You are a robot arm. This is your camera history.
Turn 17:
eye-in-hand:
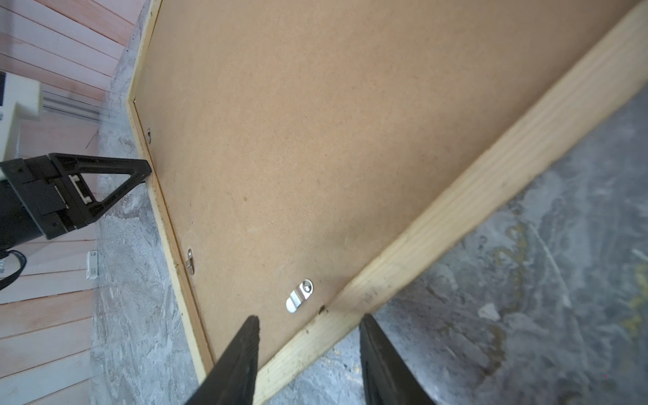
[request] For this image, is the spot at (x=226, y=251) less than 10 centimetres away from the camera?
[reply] no
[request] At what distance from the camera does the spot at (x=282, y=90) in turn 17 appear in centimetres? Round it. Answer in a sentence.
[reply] The camera is separated from the spot at (x=282, y=90) in turn 17 by 15 centimetres.
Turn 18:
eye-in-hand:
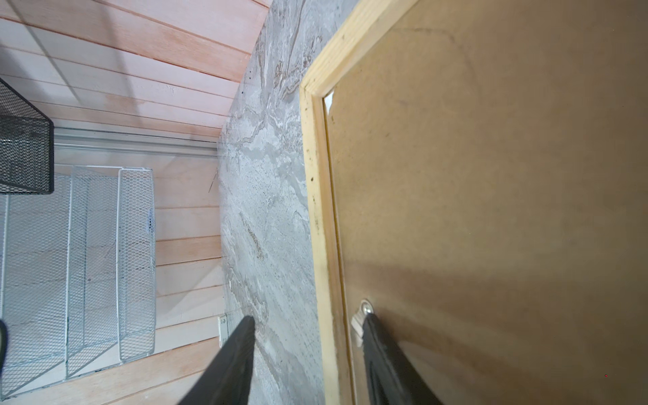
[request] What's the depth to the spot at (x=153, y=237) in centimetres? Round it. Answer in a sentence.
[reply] The distance from the camera to the spot at (x=153, y=237) is 45 centimetres.
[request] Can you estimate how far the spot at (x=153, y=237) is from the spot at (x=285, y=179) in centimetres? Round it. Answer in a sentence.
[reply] The Euclidean distance from the spot at (x=285, y=179) to the spot at (x=153, y=237) measures 39 centimetres.
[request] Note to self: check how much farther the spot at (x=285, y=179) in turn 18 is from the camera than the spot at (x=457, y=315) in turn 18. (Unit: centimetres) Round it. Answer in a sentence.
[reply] From the camera, the spot at (x=285, y=179) in turn 18 is more distant than the spot at (x=457, y=315) in turn 18 by 14 centimetres.
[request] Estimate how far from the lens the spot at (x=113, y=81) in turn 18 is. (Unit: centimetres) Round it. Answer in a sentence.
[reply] The spot at (x=113, y=81) in turn 18 appears at a camera distance of 34 centimetres.
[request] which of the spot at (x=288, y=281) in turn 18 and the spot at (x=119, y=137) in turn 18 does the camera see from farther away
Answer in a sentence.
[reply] Of the spot at (x=288, y=281) in turn 18 and the spot at (x=119, y=137) in turn 18, the more remote from the camera is the spot at (x=119, y=137) in turn 18.
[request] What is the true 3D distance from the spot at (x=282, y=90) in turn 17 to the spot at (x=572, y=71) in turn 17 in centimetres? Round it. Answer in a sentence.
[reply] The distance separating the spot at (x=282, y=90) in turn 17 and the spot at (x=572, y=71) in turn 17 is roughly 13 centimetres.
